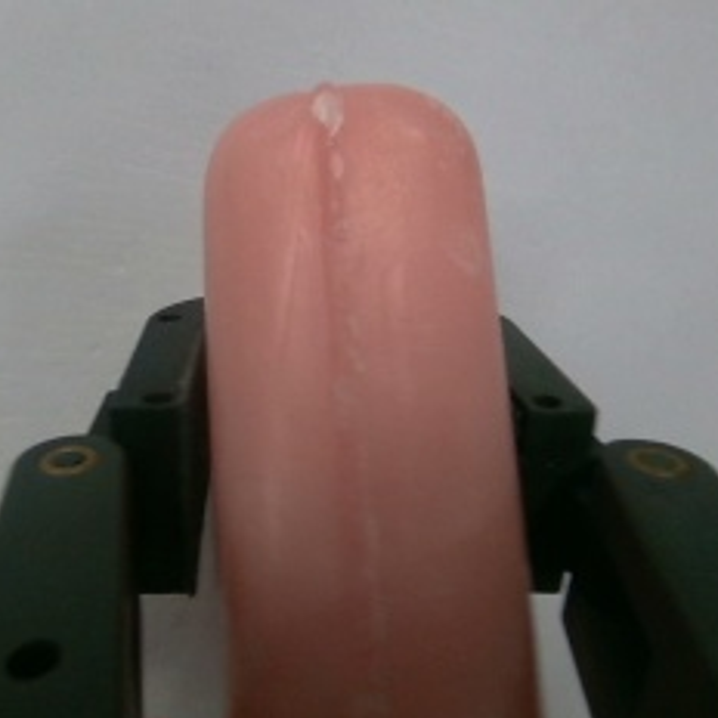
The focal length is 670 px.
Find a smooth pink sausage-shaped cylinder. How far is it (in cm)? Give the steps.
Position in the image: (366, 471)
Opposite edges: (216, 427), (506, 408)
Size in pixels = √((506 - 216)² + (427 - 408)²) = 291 px
Actual size ≈ 2.9 cm
Distance = focal length × actual size / size in pixels = 670 × 2.9 / 291 = 6.7 cm
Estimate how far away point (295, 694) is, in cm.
6.2
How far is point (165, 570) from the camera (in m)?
0.08
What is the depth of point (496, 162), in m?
0.13
